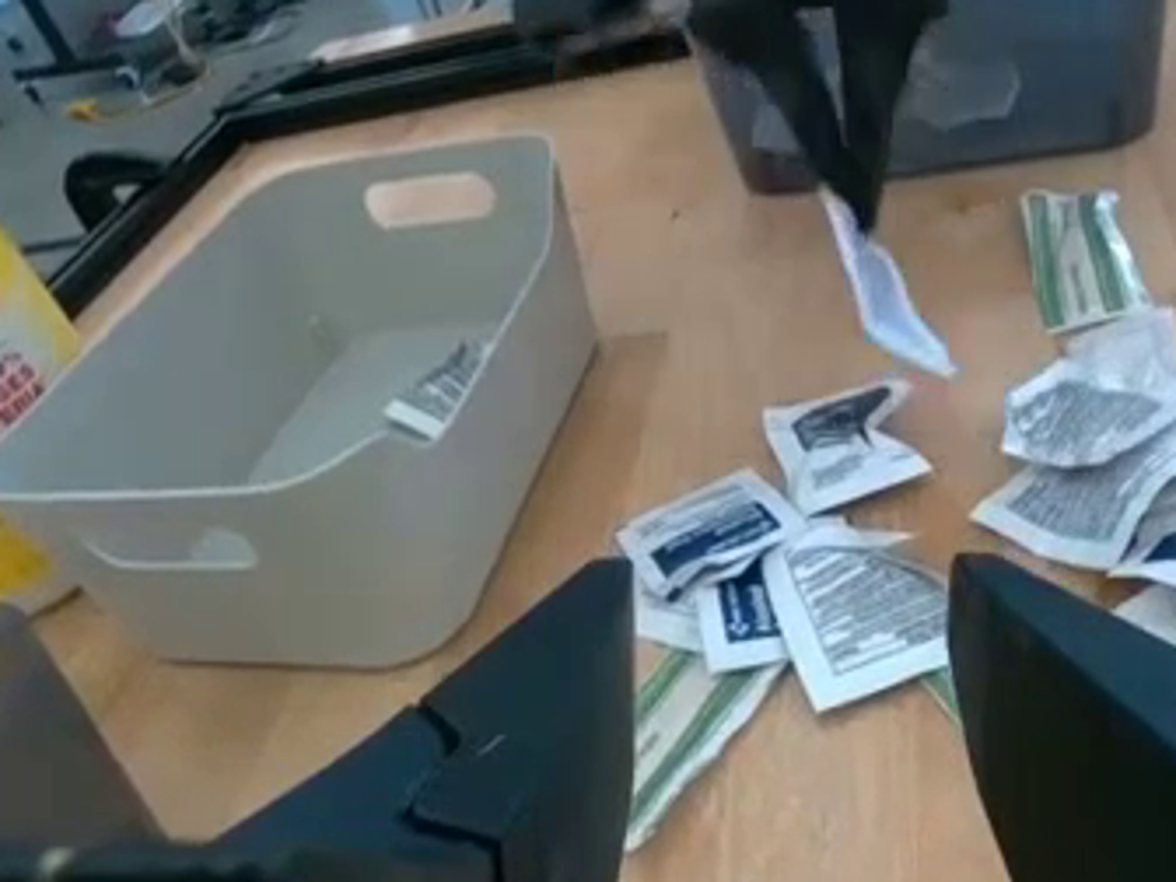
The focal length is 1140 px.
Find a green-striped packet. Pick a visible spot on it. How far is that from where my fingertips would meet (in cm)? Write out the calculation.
Where the fingertips would meet: pixel (782, 594), depth: about 11.0 cm
Green-striped packet: pixel (1093, 292), depth: about 38.7 cm
Forward = object depth - fingertip depth = 38.7 - 11.0 = 27.7 cm
Right of the fingertips: about 13.2 cm
Down from the fingertips: about -5.5 cm
Total distance = sqrt(forward^2 + right^2 + down^2) = sqrt(27.7^2 + 13.2^2 + (-5.5)^2) = 31.2 cm
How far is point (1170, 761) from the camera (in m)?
0.067
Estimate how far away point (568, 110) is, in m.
0.645
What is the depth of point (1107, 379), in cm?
34.0
